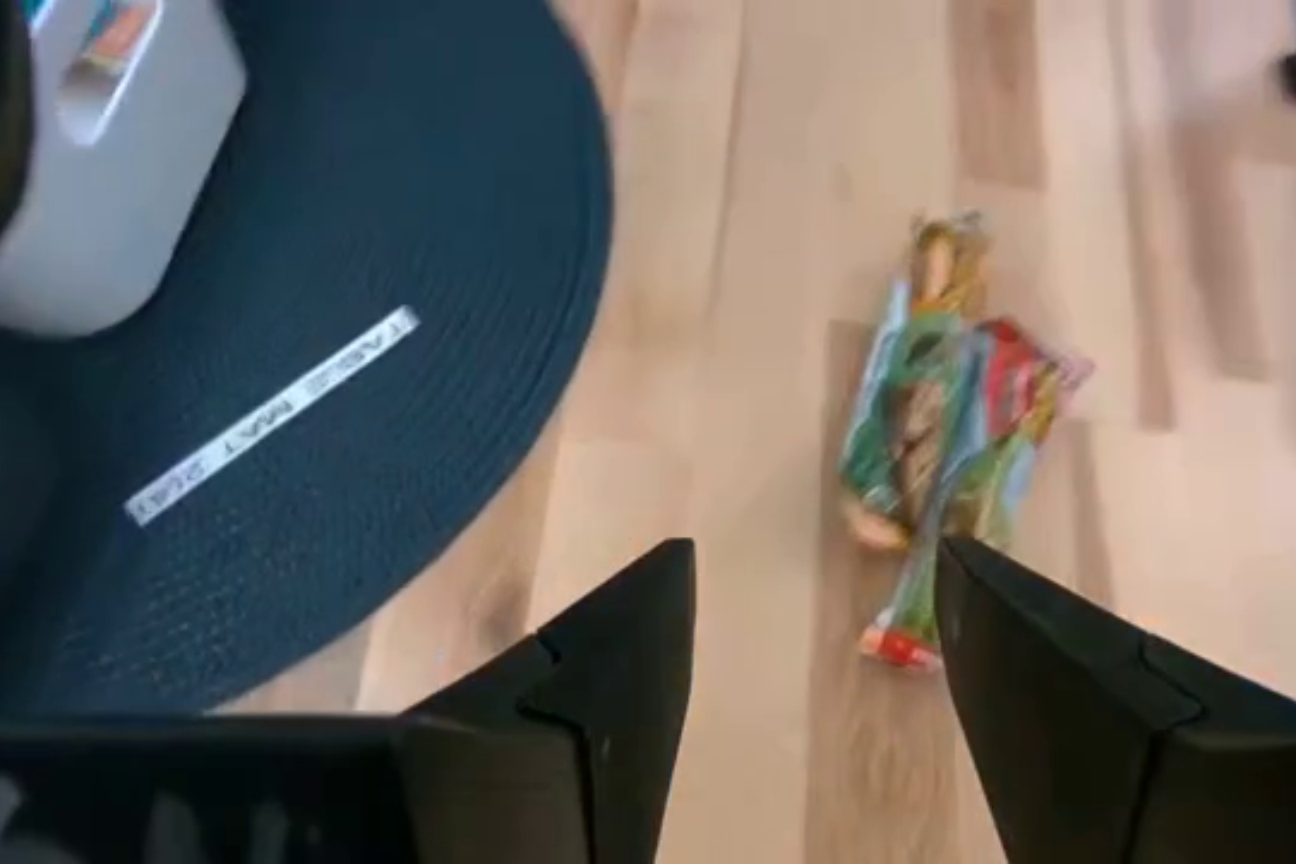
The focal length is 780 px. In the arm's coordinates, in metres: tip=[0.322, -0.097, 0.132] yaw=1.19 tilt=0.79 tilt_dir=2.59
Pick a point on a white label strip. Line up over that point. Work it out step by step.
White label strip: at (356, 356)
Where the gripper would land: (704, 689)
Gap right in the picture ~ -0.118 m
Gap up in the picture ~ 0.100 m
Picture right, in the arm's axes = (cos(yaw), sin(yaw)) = (cos(1.19), sin(1.19)) = (0.372, 0.928)
Picture up, in the arm's axes = (-sin(yaw), cos(yaw)) = (-0.928, 0.372)
Move = gap right * picture right + gap up * picture up = -0.118 * (0.372, 0.928) + 0.100 * (-0.928, 0.372) = (-0.137, -0.072) m
Target = tip + move = (0.322, -0.097) + (-0.137, -0.072) = (0.185, -0.169) m
Length of the move = sqrt((-0.137)**2 + (-0.072)**2) = 0.155 m
Lined up before the move (within 0.02 m)? 0.155 >= 0.02, so no
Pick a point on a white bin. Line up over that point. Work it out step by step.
White bin: at (128, 135)
Where the gripper would land: (704, 689)
Gap right in the picture ~ -0.176 m
Gap up in the picture ~ 0.142 m
Picture right, in the arm's axes = (cos(yaw), sin(yaw)) = (cos(1.19), sin(1.19)) = (0.372, 0.928)
Picture up, in the arm's axes = (-sin(yaw), cos(yaw)) = (-0.928, 0.372)
Move = gap right * picture right + gap up * picture up = -0.176 * (0.372, 0.928) + 0.142 * (-0.928, 0.372) = (-0.197, -0.111) m
Target = tip + move = (0.322, -0.097) + (-0.197, -0.111) = (0.125, -0.208) m
Length of the move = sqrt((-0.197)**2 + (-0.111)**2) = 0.226 m
Lined up before the move (within 0.02 m)? 0.226 >= 0.02, so no
